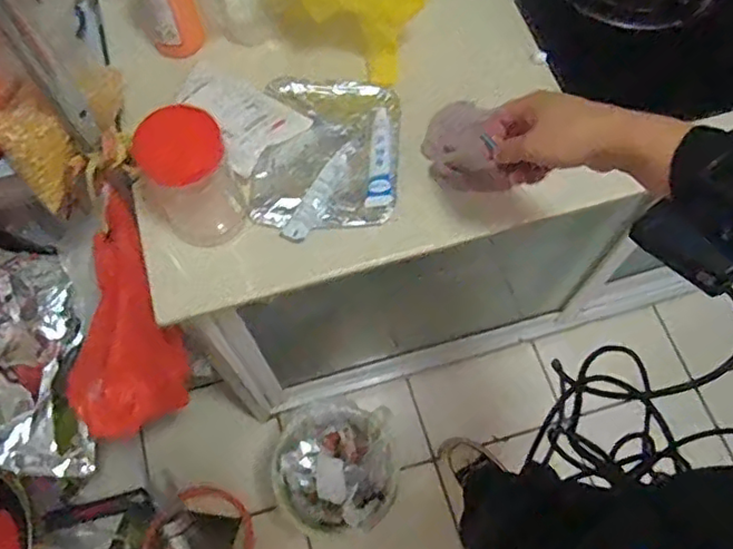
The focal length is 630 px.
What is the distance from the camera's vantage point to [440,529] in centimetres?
130.5

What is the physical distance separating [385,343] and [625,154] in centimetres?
98.2

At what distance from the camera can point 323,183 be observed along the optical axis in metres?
0.741

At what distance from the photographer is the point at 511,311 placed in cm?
142.8

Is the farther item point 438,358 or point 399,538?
point 438,358

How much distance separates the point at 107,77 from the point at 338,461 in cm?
72.6

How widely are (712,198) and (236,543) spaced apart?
107.6 centimetres

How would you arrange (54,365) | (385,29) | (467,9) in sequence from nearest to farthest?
(385,29), (467,9), (54,365)

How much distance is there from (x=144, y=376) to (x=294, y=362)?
0.539 metres

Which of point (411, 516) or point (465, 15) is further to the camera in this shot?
point (411, 516)

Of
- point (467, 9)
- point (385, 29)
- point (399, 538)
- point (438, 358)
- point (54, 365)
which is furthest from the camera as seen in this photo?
point (438, 358)

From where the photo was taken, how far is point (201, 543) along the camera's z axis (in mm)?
1276

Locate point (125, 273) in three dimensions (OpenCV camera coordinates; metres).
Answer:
(-0.310, -0.001, 0.801)

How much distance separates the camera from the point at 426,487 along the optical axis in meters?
1.318

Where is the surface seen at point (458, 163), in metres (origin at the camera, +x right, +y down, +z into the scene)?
(0.109, -0.132, 0.756)

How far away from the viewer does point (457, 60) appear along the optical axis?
0.932 meters

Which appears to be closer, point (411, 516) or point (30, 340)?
point (30, 340)

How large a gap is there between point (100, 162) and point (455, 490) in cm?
97.1

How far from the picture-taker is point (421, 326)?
143.5 centimetres

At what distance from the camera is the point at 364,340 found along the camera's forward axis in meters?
1.412

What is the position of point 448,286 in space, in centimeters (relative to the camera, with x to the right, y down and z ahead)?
(18.4, 2.8, 142.9)

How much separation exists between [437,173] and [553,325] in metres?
0.774

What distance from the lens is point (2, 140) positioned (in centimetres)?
65.5
